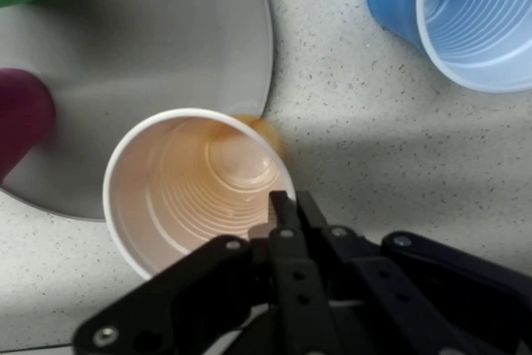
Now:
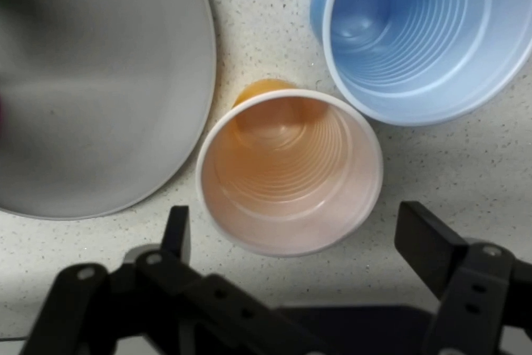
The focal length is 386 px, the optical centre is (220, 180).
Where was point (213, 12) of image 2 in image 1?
[266, 0]
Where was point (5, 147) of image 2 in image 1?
[60, 152]
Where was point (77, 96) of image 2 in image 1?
[131, 95]
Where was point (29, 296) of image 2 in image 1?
[85, 300]
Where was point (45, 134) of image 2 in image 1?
[99, 136]
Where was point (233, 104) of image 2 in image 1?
[287, 91]
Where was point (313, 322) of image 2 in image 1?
on the gripper
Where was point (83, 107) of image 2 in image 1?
[137, 106]
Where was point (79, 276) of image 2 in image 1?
on the gripper
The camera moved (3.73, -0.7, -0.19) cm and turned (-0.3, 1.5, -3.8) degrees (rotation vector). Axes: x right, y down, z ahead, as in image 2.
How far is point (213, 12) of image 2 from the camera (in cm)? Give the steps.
In image 1: (266, 0)
Lens distortion: small
Without the rotation = (266, 0) rotated by (0.3, -1.5, 3.8) degrees = (268, 1)
Disparity in x = 268 - 213 = 55 px
Pixels from centre = 268 - 220 = 48 px
Depth = (focal length * move right - pixels from centre * move ahead) / disparity = (386 * 3.73 - 48 * (-0.19)) / 55 = (1439.78 - (-9.12)) / 55 = 1448.9 / 55 = 26.3 cm
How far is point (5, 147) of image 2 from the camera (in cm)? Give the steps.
In image 1: (60, 152)
Lens distortion: small
Without the rotation = (60, 152) rotated by (0.3, -1.5, 3.8) degrees = (50, 139)
Disparity in x = 50 - 5 = 45 px
Pixels from centre = 50 - 220 = -170 px
Depth = (focal length * move right - pixels from centre * move ahead) / disparity = (386 * 3.73 - (-170) * (-0.19)) / 45 = (1439.78 - 32.3) / 45 = 1407.48 / 45 = 31.3 cm
